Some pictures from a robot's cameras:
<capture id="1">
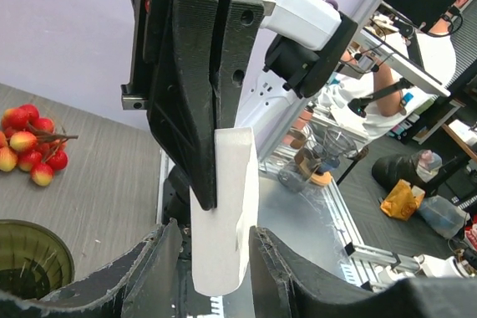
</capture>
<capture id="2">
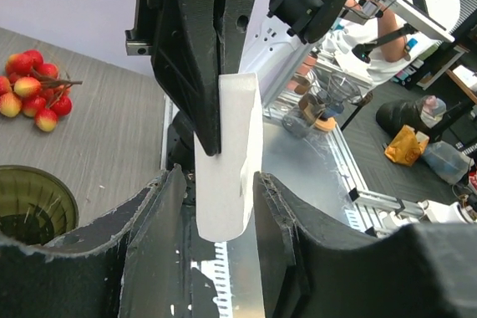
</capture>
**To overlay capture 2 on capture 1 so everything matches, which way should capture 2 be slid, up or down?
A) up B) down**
B

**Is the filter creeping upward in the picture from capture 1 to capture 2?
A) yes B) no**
A

